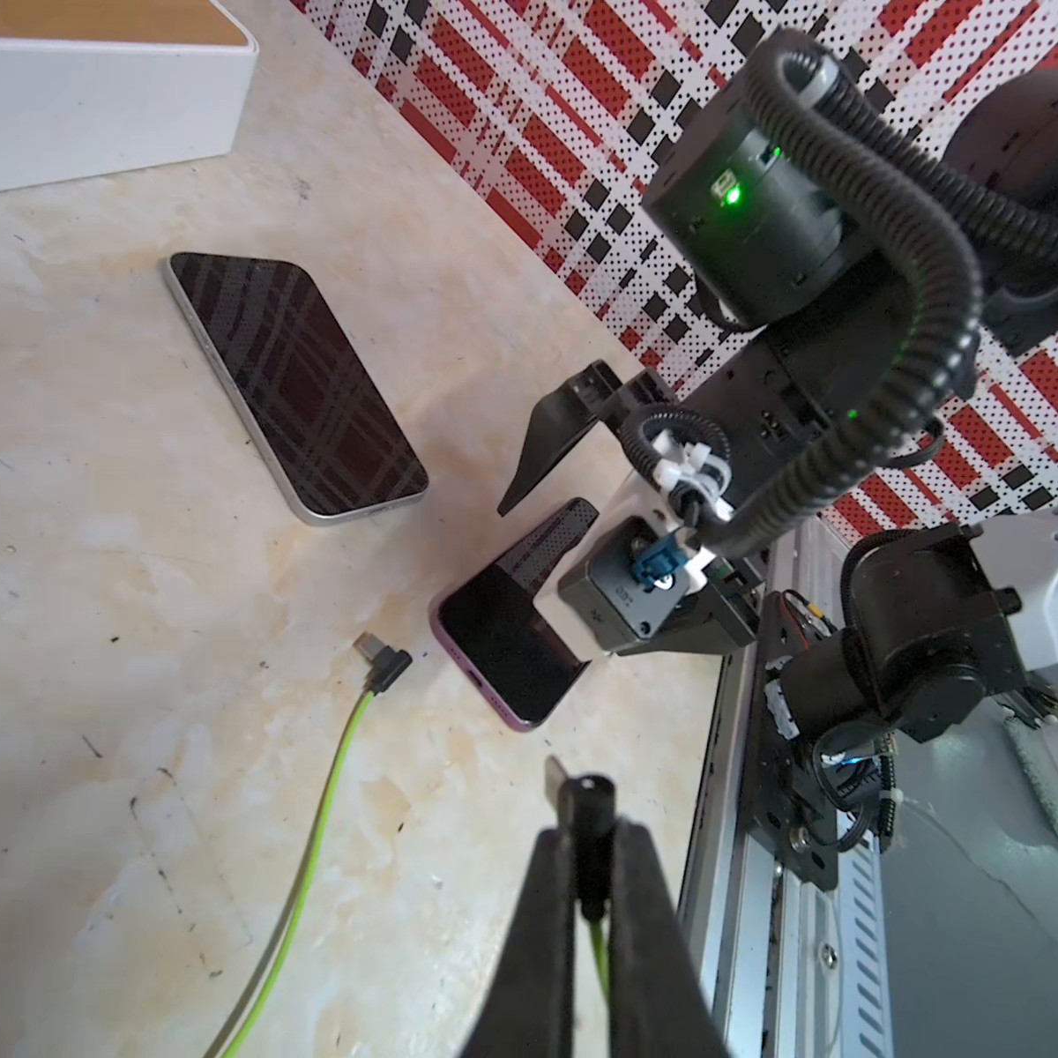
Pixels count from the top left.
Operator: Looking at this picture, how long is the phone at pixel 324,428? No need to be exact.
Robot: 6in
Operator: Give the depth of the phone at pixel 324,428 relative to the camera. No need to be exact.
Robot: 11in
